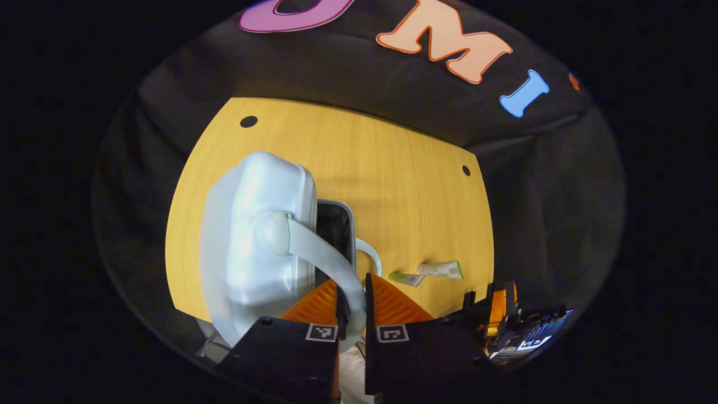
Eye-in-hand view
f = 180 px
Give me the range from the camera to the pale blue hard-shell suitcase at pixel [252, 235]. About 0.114 m.
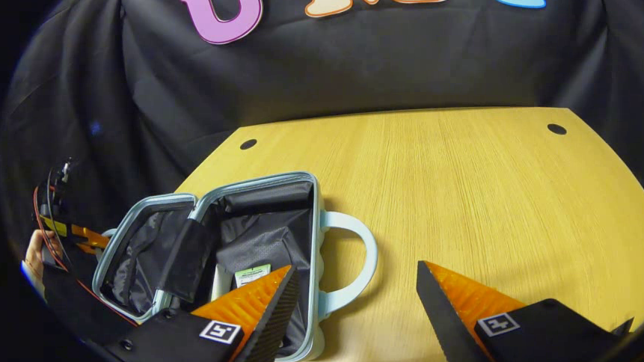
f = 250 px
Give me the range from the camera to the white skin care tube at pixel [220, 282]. About 0.294 m.
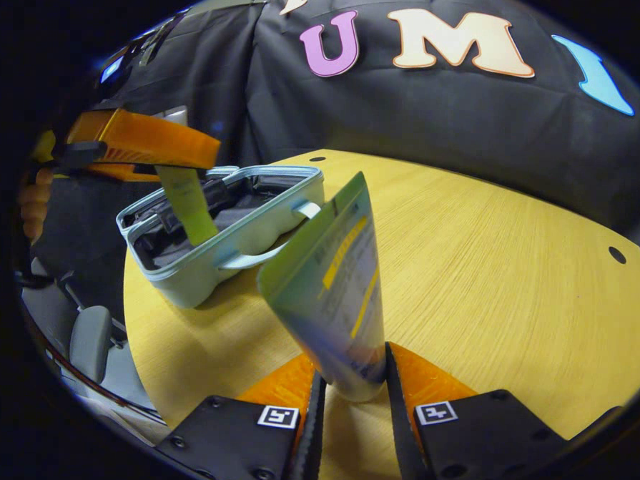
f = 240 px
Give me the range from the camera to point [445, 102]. About 0.411 m.
